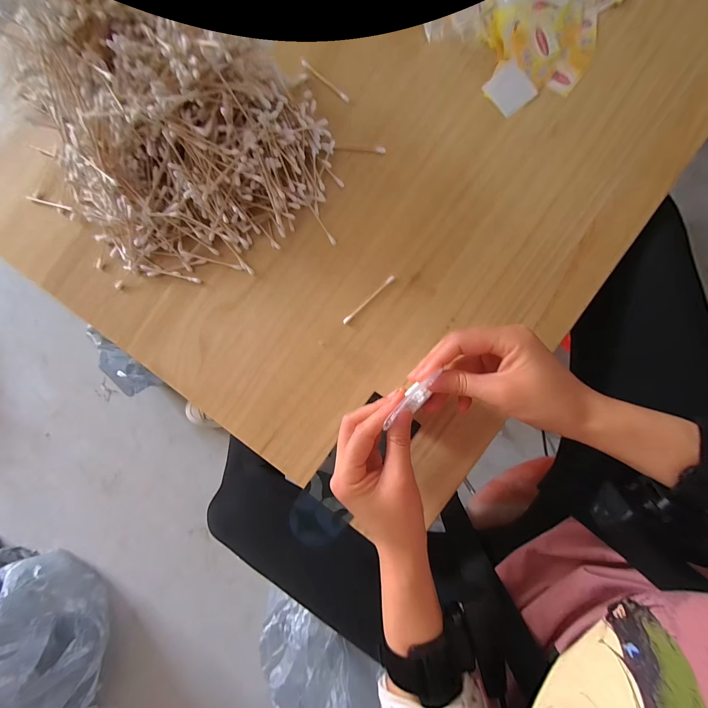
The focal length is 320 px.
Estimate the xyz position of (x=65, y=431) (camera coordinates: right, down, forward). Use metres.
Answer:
(-0.862, 0.230, 0.947)

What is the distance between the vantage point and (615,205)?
1.015 feet

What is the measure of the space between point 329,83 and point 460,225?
0.215m

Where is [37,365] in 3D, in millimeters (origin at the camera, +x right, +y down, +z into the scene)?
(-952, 34, 955)

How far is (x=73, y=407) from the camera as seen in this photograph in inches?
36.67

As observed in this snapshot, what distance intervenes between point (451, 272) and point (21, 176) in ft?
1.704

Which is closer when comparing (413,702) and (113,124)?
(413,702)

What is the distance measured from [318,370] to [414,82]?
32.4 cm

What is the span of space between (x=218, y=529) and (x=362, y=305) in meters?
0.349

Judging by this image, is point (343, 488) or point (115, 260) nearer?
point (343, 488)

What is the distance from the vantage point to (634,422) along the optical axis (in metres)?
0.216

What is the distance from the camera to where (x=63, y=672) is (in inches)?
32.08

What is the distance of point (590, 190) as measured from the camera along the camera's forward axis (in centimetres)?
31.1

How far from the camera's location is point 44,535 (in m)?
0.946

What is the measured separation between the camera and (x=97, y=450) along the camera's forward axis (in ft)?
3.065

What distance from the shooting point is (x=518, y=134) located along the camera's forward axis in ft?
1.056

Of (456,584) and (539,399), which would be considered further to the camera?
(456,584)

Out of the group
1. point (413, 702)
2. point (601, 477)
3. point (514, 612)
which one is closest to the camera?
point (413, 702)

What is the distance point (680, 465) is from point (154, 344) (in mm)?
479

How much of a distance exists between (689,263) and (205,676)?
1389 mm

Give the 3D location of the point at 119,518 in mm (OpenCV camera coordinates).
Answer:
(-677, 476, 915)

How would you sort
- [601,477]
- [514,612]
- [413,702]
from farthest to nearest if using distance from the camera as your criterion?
[601,477], [514,612], [413,702]

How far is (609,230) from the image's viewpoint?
1.021 feet
